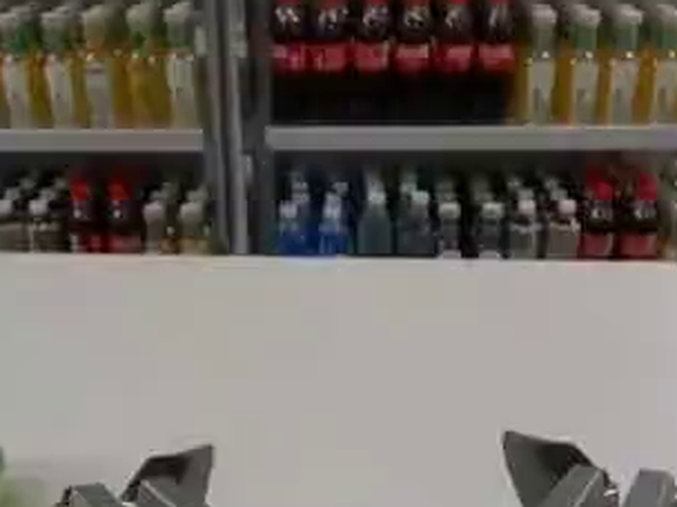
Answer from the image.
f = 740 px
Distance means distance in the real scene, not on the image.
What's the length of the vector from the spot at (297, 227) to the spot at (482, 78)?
approximately 0.43 metres
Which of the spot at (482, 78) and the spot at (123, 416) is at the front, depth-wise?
the spot at (123, 416)
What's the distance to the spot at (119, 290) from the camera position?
approximately 0.60 metres
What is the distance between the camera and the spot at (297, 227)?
approximately 1.40 metres
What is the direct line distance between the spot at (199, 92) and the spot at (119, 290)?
approximately 0.80 metres
